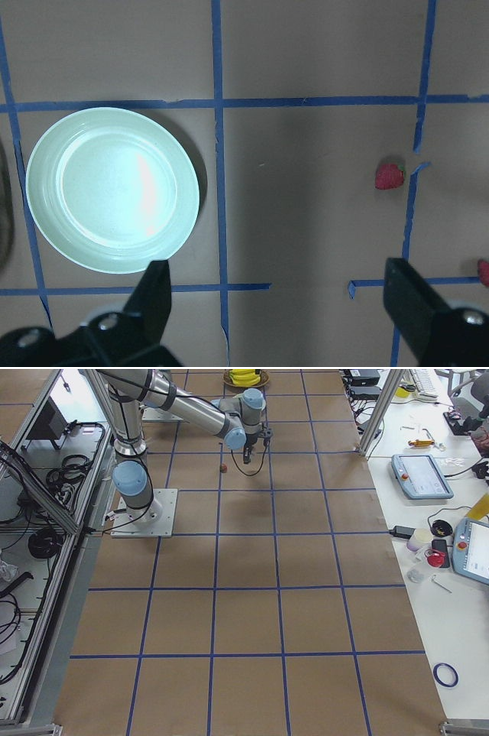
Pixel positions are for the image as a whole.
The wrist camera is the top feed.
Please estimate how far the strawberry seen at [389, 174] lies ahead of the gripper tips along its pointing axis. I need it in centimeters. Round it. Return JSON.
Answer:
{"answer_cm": 27}
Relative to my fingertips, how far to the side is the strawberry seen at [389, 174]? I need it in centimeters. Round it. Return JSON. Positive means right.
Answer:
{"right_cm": 14}
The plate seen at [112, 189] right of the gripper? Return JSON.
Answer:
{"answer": false}
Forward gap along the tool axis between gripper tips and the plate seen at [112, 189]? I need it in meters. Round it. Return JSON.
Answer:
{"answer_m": 0.27}
